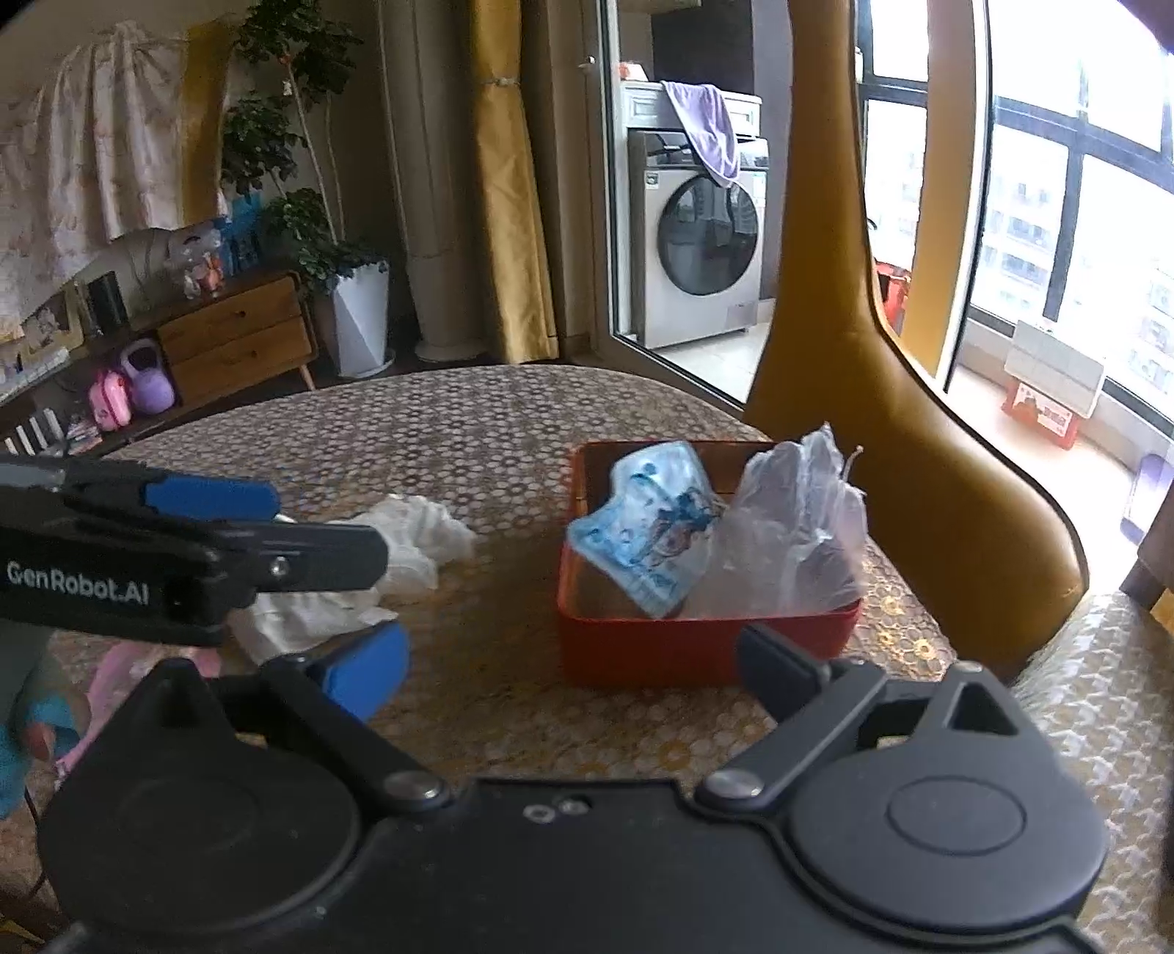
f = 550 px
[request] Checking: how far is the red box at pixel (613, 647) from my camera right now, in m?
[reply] Approximately 0.294 m.
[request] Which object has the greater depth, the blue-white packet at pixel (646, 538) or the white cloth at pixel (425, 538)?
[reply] The white cloth, I'd say.
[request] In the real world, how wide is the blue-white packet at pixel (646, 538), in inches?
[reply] About 3.4 in, judging by the image.
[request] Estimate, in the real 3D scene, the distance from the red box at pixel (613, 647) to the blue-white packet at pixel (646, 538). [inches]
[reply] roughly 3.3 in
